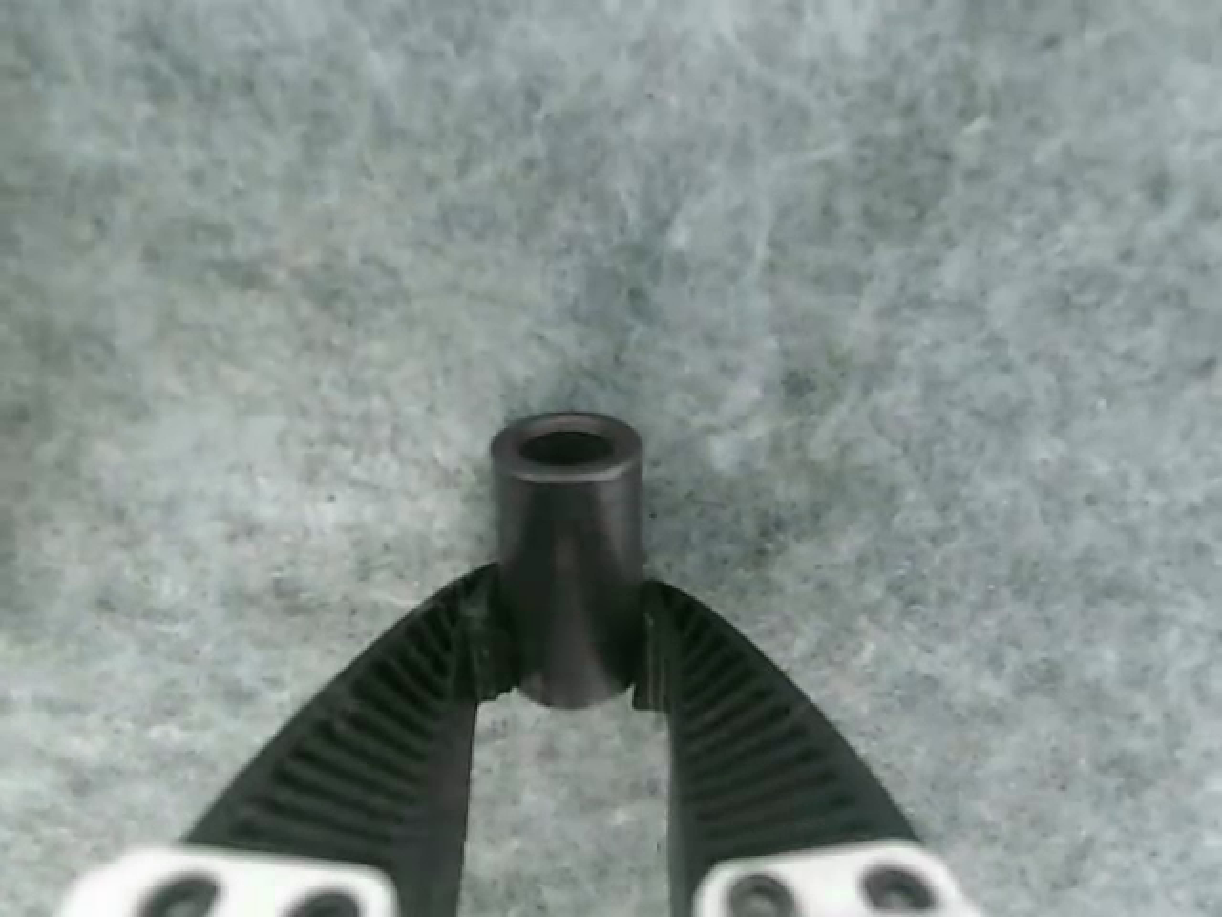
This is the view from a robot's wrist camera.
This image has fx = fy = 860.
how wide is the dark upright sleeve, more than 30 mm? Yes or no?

No

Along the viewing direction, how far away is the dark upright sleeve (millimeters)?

104 mm

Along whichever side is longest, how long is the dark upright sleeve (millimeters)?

39 mm

